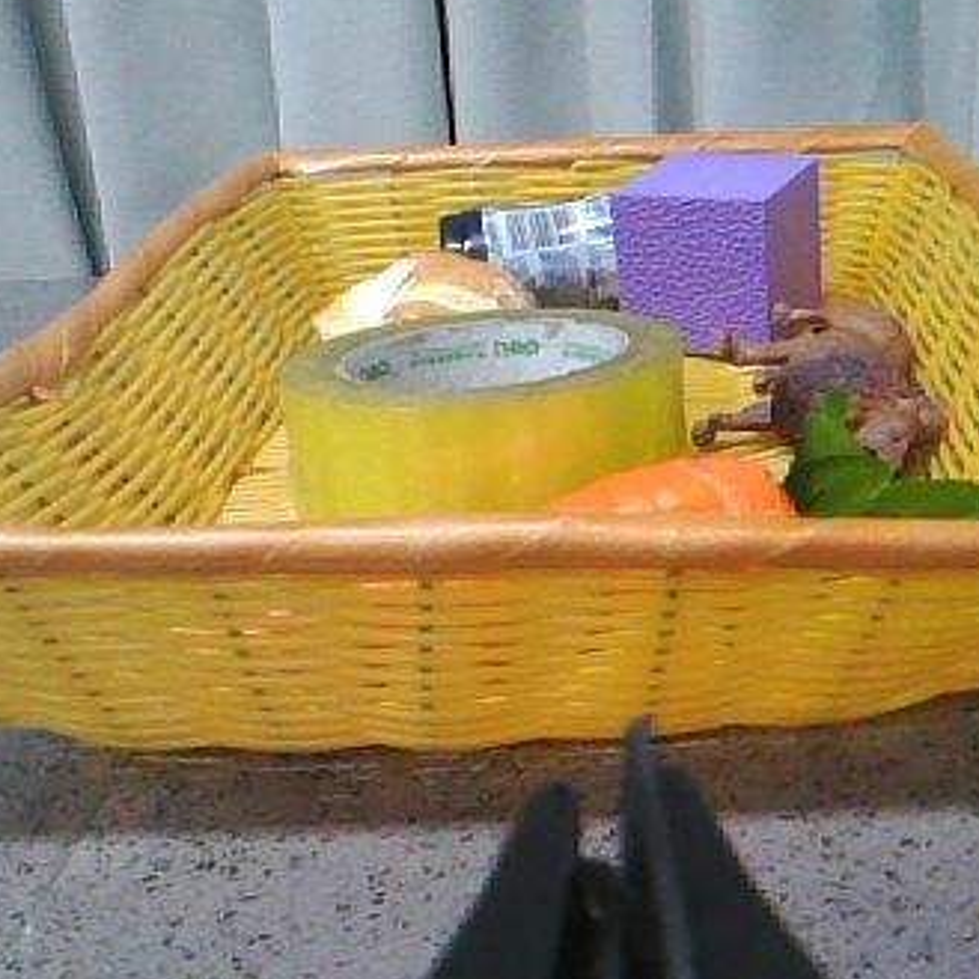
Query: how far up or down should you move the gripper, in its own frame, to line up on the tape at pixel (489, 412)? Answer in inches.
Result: Down by 1.4 in
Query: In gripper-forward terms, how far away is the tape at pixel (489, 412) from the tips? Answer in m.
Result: Approximately 0.239 m
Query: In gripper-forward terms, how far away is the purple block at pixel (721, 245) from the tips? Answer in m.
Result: Approximately 0.416 m
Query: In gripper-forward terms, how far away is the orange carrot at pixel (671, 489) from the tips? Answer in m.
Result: Approximately 0.210 m
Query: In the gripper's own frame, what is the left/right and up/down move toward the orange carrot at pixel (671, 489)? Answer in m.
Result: Right by 0.015 m / down by 0.044 m
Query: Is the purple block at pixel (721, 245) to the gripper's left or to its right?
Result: Right
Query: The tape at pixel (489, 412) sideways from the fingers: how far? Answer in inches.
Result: Left by 1.1 in
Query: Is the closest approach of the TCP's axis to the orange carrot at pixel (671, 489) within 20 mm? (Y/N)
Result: N
